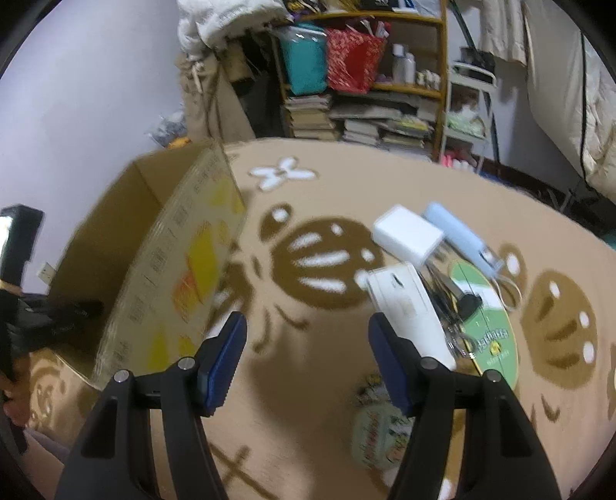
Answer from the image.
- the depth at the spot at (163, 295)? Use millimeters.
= 148
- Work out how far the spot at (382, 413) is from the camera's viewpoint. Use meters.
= 0.133
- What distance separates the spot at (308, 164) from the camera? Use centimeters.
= 35.9
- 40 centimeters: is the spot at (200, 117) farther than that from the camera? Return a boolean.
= True
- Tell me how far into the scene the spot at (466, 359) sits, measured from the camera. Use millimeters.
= 160
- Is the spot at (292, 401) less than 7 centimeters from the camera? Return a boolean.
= False
